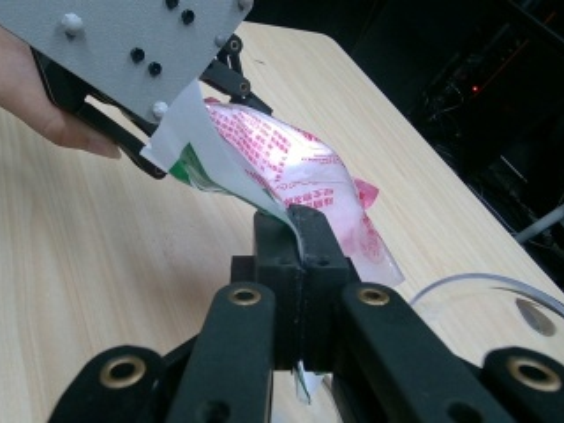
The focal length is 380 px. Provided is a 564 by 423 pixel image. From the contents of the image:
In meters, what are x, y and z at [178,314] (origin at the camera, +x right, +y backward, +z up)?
(-0.072, -0.264, -0.072)

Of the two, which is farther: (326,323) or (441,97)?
(441,97)

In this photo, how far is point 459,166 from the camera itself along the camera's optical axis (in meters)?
1.809

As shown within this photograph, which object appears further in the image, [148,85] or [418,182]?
[418,182]

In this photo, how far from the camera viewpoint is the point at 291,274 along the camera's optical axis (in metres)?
0.080

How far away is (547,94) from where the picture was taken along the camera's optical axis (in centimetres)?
151.5

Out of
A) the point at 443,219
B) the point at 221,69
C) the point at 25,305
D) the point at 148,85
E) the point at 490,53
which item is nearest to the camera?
the point at 148,85

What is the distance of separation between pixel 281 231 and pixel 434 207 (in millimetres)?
441

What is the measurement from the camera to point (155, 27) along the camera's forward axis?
0.117 meters

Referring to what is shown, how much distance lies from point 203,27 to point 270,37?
52.8cm

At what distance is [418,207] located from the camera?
18.81 inches

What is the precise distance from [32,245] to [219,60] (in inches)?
6.93

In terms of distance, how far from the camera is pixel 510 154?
6.683 feet

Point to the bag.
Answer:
(295, 166)

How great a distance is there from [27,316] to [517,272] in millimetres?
509

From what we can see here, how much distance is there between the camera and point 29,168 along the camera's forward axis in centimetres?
28.3

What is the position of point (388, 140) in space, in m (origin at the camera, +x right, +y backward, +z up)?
(0.149, -0.554, 0.101)

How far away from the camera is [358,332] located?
6.6 centimetres
